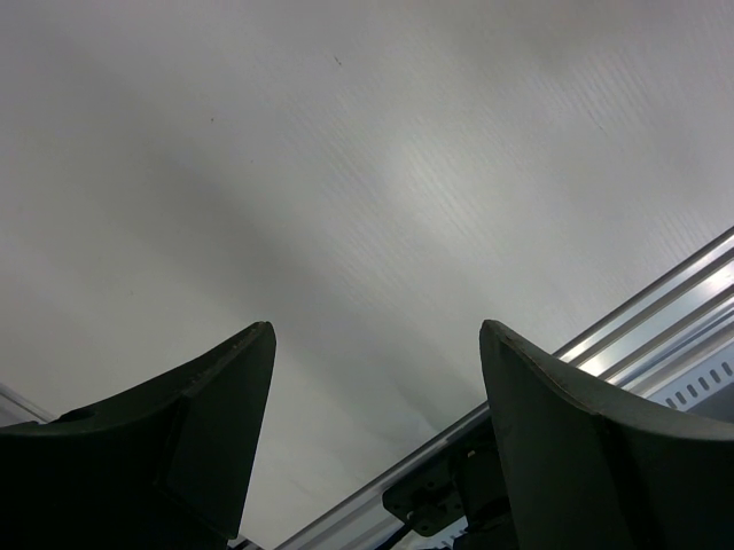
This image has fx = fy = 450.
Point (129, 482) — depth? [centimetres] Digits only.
6.4

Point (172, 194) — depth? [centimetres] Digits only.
29.5

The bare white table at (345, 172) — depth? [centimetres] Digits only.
29.6

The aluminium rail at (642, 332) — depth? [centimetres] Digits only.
36.1

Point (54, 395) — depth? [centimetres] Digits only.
35.2

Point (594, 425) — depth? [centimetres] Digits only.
6.9

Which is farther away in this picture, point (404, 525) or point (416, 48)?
point (404, 525)

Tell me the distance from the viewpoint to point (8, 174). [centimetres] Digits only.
28.3

